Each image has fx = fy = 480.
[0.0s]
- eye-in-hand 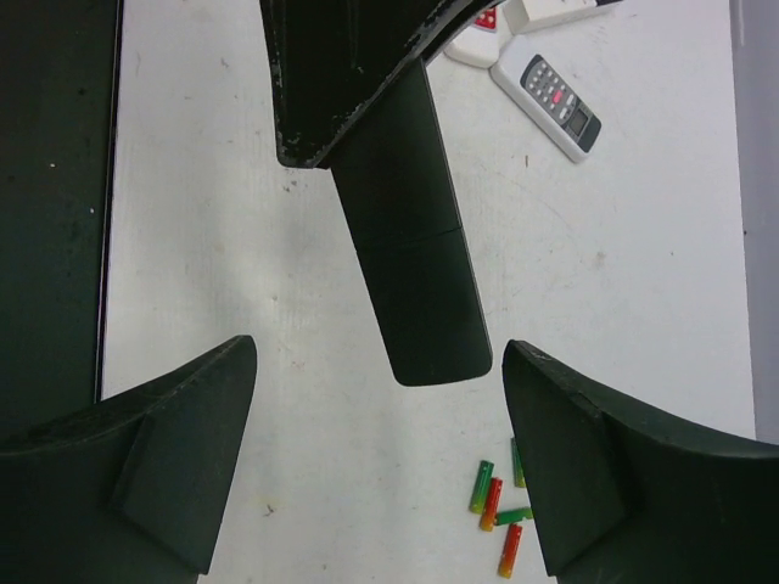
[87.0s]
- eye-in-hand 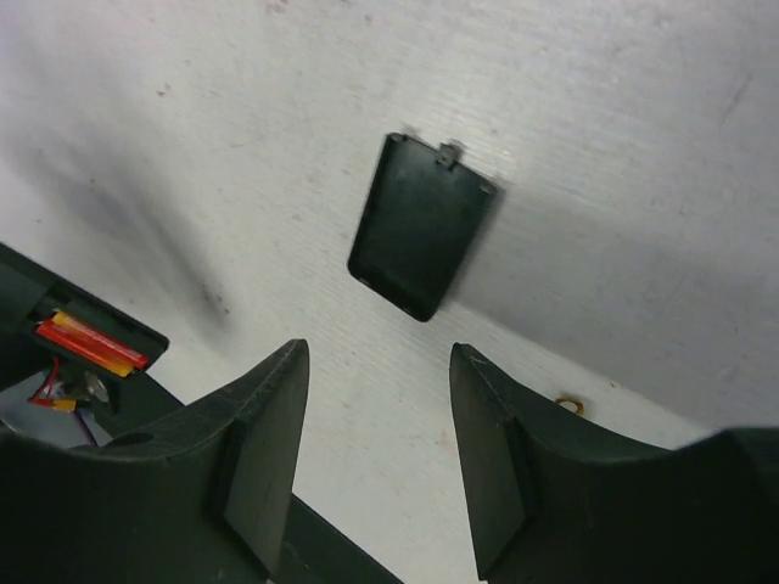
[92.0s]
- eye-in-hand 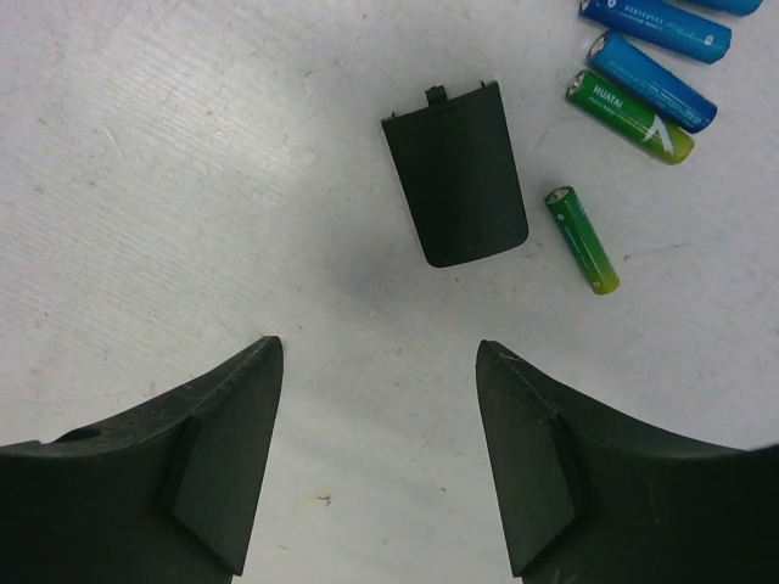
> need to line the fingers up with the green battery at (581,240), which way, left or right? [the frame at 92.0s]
Right
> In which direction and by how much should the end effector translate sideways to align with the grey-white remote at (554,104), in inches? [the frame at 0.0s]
Right 6.5 inches
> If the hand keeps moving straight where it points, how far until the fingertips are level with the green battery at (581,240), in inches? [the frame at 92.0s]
Around 1.5 inches
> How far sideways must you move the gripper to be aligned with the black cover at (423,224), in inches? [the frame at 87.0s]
Right 0.6 inches
